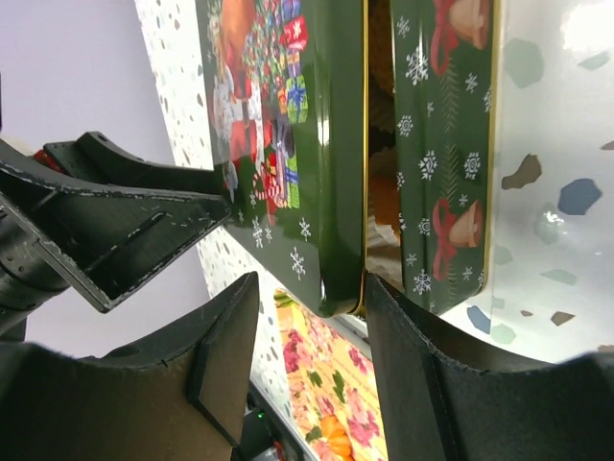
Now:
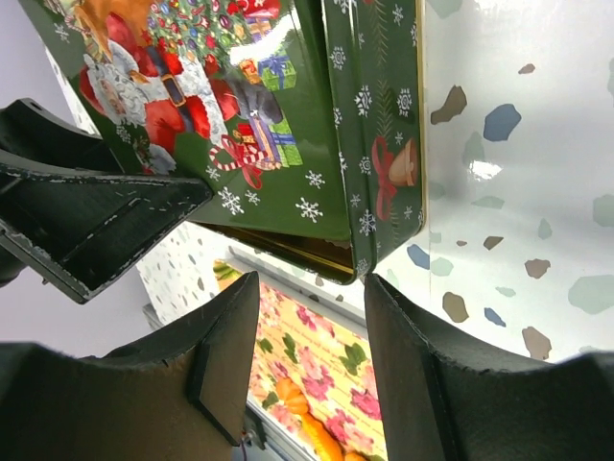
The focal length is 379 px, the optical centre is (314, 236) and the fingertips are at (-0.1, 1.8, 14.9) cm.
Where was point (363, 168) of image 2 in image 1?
[422, 229]
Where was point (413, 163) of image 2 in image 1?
[476, 225]
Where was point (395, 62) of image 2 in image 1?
[465, 128]
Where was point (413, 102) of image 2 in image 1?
[482, 165]
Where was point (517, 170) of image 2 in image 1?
[594, 247]
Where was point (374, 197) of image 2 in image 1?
[431, 257]
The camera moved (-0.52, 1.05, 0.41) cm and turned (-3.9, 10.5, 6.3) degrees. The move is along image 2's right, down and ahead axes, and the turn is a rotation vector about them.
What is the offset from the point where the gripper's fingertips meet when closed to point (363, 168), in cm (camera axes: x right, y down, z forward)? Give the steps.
In image 1: (422, 229)
Lens distortion: small
Without the rotation = (422, 229) rotated by (3.9, -10.5, -6.3) degrees = (348, 196)
Disparity in y = 196 - 168 = 28 px
Pixels from centre = 196 - 236 = -40 px
Depth = (focal length * move down - pixels from centre * move ahead) / disparity = (379 * 1.05 - (-40) * 0.41) / 28 = (397.95 - (-16.4)) / 28 = 414.35 / 28 = 14.8 cm
Right of the camera = (x - centre x) * depth / focal length = (363 - 314) * 14.8 / 379 = 1.9 cm
Down from the camera = (y - centre y) * depth / focal length = (168 - 236) * 14.8 / 379 = -2.7 cm
Offset = (right, down, depth) - fingertips = (1.9, -2.7, 14.8) - (-0.1, 1.8, 14.9) = (2.0, -4.5, -0.1) cm
Is that point where the fingertips would close? no
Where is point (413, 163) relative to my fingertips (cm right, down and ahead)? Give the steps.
In image 1: (476, 225)
Lens distortion: small
Without the rotation = (476, 225) rotated by (3.9, -10.5, -6.3) degrees = (396, 187)
Disparity in y = 187 - 163 = 24 px
Pixels from centre = 187 - 236 = -49 px
Depth = (focal length * move down - pixels from centre * move ahead) / disparity = (379 * 1.05 - (-49) * 0.41) / 24 = (397.95 - (-20.09)) / 24 = 418.04 / 24 = 17.4 cm
Right of the camera = (x - centre x) * depth / focal length = (413 - 314) * 17.4 / 379 = 4.5 cm
Down from the camera = (y - centre y) * depth / focal length = (163 - 236) * 17.4 / 379 = -3.4 cm
Offset = (right, down, depth) - fingertips = (4.5, -3.4, 17.4) - (-0.1, 1.8, 14.9) = (4.6, -5.2, 2.5) cm
Is that point where the fingertips would close? no
